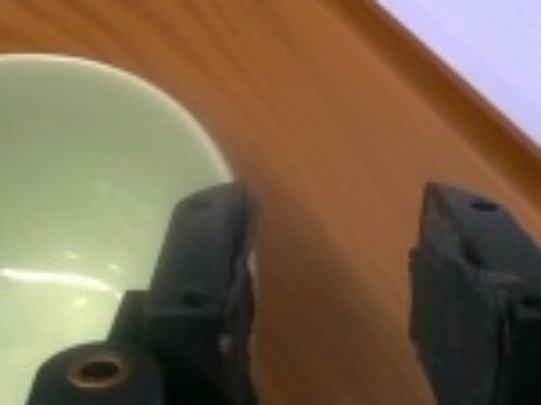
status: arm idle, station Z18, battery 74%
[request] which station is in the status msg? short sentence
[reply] The station is Z18.
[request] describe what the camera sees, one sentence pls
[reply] A pale green bowl sits on a brown wooden surface, with two dark gripper fingers open in front and one of them overlapping the bowl's edge.
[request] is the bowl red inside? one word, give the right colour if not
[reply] Green
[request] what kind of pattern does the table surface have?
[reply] brown wood grain
[request] The point seen at [342, 19] — depth? In millimeters, please.
[reply] 253 millimetres.
